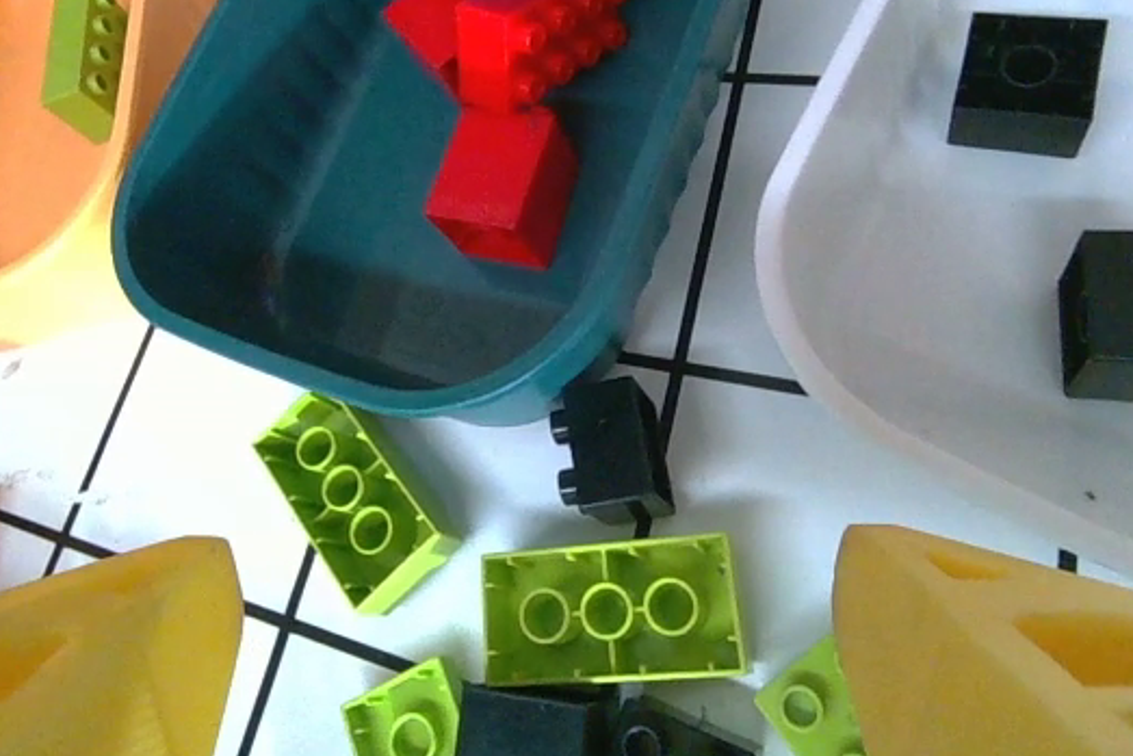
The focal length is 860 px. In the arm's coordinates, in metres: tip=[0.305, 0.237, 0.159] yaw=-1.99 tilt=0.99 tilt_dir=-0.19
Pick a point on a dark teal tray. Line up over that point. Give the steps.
Dark teal tray: pixel (276, 241)
Going straight down, the gripper lands at: (712, 650)
Gap right in the picture ≈ -0.141 m
Gap up in the picture ≈ 0.141 m
Picture right, in the arm's axes = (cos(yaw), sin(yaw)) = (cos(-1.99), sin(-1.99)) = (-0.407, -0.913)
Picture up, in the arm's axes = (-sin(yaw), cos(yaw)) = (0.913, -0.407)
Move = gap right × picture right + gap up × picture up = -0.141 × (-0.407, -0.913) + 0.141 × (0.913, -0.407) = (0.186, 0.071) m
Target = tip + move = (0.305, 0.237) + (0.186, 0.071) = (0.491, 0.308) m
Distance to move = √(0.186² + 0.071²) = 0.199 m
Already lined up (within 0.02 m)? 0.199 ≥ 0.02, so no
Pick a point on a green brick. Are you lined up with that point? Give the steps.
Green brick: pixel (646, 609)
Going straight down, the gripper lands at: (712, 650)
Gap right in the picture ≈ -0.015 m
Gap up in the picture ≈ 0.010 m
Picture right, in the arm's axes = (cos(yaw), sin(yaw)) = (cos(-1.99), sin(-1.99)) = (-0.407, -0.913)
Picture up, in the arm's axes = (-sin(yaw), cos(yaw)) = (0.913, -0.407)
Move = gap right × picture right + gap up × picture up = -0.015 × (-0.407, -0.913) + 0.010 × (0.913, -0.407) = (0.015, 0.010) m
Target = tip + move = (0.305, 0.237) + (0.015, 0.010) = (0.320, 0.247) m
Distance to move = √(0.015² + 0.010²) = 0.018 m
Lined up (within 0.02 m)? 0.018 < 0.02, so yes
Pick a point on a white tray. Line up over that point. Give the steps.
White tray: pixel (915, 252)
Going straight down, the gripper lands at: (712, 650)
Gap right in the picture ≈ 0.065 m
Gap up in the picture ≈ 0.099 m
Picture right, in the arm's axes = (cos(yaw), sin(yaw)) = (cos(-1.99), sin(-1.99)) = (-0.407, -0.913)
Picture up, in the arm's axes = (-sin(yaw), cos(yaw)) = (0.913, -0.407)
Move = gap right × picture right + gap up × picture up = 0.065 × (-0.407, -0.913) + 0.099 × (0.913, -0.407) = (0.064, -0.100) m
Target = tip + move = (0.305, 0.237) + (0.064, -0.100) = (0.369, 0.137) m
Distance to move = √(0.064² + (-0.100)²) = 0.119 m
Already lined up (within 0.02 m)? 0.119 ≥ 0.02, so no
